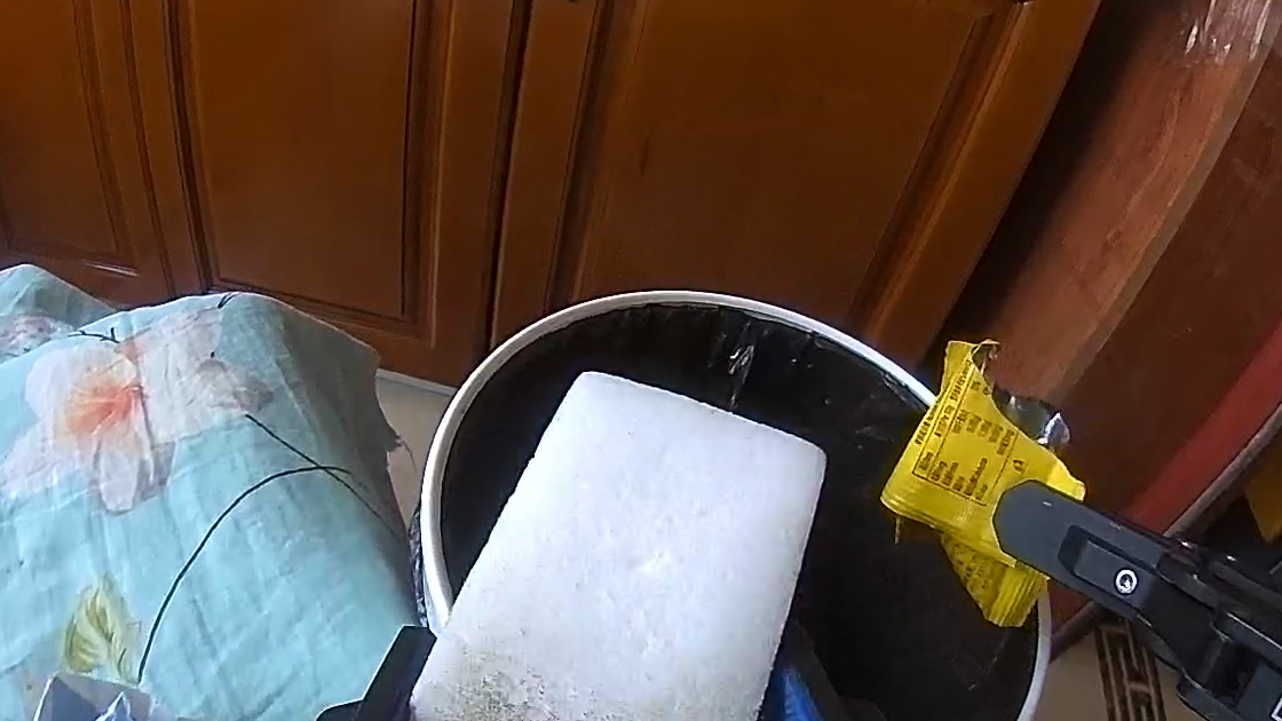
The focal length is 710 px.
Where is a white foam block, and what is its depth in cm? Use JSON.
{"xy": [586, 702], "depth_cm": 9.7}
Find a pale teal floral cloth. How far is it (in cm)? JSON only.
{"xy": [26, 478], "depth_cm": 18.9}
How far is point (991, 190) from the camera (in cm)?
51.8
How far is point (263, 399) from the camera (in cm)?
23.5
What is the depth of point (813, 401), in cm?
27.1
